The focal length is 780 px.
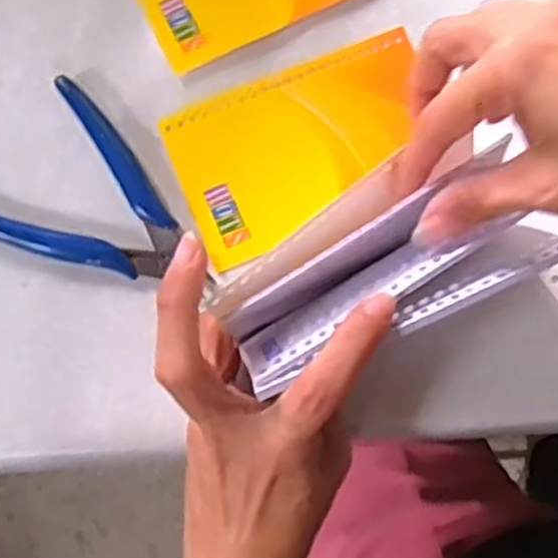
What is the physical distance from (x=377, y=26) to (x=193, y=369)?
20.4 cm

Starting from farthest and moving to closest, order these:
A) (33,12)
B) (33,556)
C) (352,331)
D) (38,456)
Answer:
1. (33,556)
2. (33,12)
3. (38,456)
4. (352,331)

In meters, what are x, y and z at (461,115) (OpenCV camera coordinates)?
(0.061, -0.054, 0.254)

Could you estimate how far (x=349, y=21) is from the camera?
1.247 ft

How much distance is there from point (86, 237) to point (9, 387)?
7.3 cm

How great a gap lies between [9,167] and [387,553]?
12.11 inches

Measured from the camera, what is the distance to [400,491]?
1.608 ft

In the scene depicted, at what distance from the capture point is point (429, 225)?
283 mm

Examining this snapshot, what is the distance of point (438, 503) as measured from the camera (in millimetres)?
485

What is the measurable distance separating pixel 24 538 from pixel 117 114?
2.790 ft

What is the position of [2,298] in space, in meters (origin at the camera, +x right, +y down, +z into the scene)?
(-0.125, 0.008, 0.368)

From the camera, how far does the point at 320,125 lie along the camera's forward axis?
369mm

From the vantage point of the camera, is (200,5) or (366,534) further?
(366,534)

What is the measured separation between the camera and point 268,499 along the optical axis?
29.8 centimetres

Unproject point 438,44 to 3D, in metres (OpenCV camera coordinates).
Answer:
(0.058, -0.085, 0.276)

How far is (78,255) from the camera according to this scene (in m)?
0.37

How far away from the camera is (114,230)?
0.37m

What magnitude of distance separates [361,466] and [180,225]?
0.22 m

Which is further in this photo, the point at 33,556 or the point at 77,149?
the point at 33,556

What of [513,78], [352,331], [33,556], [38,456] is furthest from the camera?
[33,556]

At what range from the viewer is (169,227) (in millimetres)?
366

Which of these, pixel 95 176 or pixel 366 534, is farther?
pixel 366 534

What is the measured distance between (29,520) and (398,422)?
2.836ft
